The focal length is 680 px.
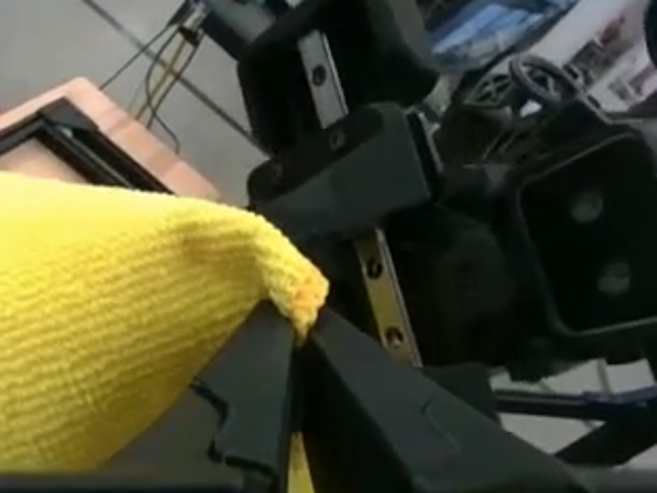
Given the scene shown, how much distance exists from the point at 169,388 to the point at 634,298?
0.119 meters

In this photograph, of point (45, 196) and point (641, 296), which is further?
point (641, 296)

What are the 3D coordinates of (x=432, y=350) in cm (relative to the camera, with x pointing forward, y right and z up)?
(19.5, 2.8, -2.8)

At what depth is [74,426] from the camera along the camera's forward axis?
0.101 metres

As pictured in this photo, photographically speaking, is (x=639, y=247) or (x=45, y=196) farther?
(x=639, y=247)

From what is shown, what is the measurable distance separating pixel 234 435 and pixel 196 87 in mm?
2904

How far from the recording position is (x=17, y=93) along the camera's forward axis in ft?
6.684

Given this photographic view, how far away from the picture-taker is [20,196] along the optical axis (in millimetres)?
118

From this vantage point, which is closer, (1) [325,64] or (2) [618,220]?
(2) [618,220]

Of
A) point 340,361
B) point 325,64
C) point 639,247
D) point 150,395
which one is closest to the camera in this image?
point 340,361

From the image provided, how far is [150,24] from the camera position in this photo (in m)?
2.933

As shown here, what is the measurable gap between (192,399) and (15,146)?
2.421 feet

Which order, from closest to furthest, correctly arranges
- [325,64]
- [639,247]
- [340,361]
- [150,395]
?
[340,361] < [150,395] < [639,247] < [325,64]

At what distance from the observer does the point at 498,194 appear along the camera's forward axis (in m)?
0.192

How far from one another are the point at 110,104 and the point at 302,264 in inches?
34.30

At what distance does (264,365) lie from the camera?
8.1cm

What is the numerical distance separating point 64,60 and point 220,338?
8.211 feet

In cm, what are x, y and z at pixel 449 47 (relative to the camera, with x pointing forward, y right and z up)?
(120.9, 20.6, 34.7)

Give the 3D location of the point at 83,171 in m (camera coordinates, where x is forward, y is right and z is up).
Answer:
(0.765, -0.288, 0.087)

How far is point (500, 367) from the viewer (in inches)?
7.70

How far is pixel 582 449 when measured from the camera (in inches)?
32.46

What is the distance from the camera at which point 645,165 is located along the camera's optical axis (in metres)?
0.170

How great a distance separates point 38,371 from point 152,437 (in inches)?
1.77
